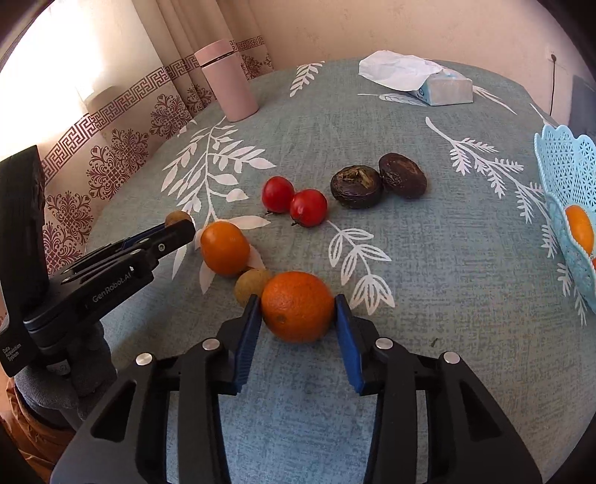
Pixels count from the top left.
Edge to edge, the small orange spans 4 centimeters.
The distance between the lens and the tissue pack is 20 centimeters.
